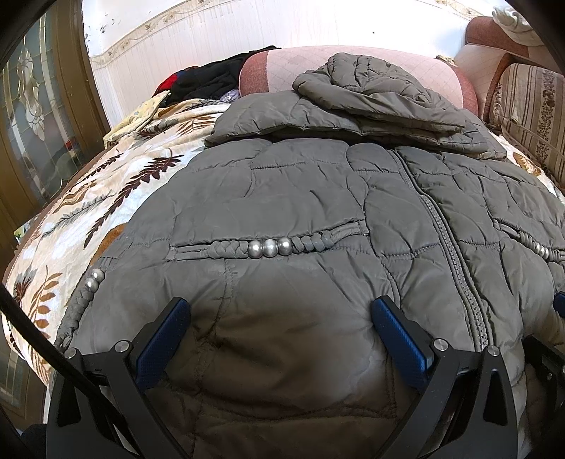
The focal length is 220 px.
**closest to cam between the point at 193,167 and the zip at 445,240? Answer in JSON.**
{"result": "zip at 445,240"}

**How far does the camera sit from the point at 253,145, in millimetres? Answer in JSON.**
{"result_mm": 241}

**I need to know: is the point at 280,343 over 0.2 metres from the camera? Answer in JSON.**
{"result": false}

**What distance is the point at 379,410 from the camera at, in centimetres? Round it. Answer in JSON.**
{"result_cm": 6}

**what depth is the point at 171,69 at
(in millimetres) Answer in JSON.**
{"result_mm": 691}

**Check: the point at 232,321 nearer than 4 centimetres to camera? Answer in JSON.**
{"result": false}

